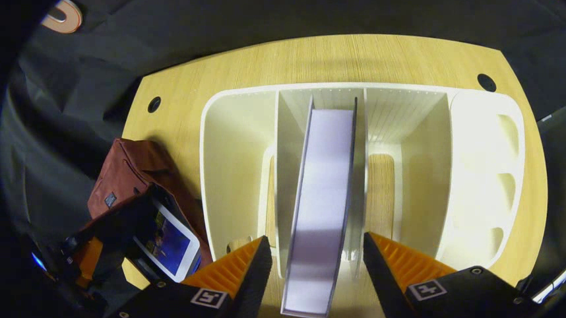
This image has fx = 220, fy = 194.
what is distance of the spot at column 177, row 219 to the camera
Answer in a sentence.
The spot at column 177, row 219 appears at a camera distance of 36.2 centimeters.
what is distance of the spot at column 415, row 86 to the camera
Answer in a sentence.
The spot at column 415, row 86 appears at a camera distance of 15.4 centimeters.
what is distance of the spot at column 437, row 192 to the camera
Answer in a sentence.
The spot at column 437, row 192 appears at a camera distance of 17.9 centimeters.
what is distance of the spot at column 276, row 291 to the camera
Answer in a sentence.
The spot at column 276, row 291 appears at a camera distance of 31.6 centimeters.
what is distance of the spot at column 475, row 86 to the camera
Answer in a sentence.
The spot at column 475, row 86 appears at a camera distance of 29.6 centimeters.
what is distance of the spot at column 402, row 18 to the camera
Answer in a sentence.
The spot at column 402, row 18 appears at a camera distance of 26.2 centimeters.
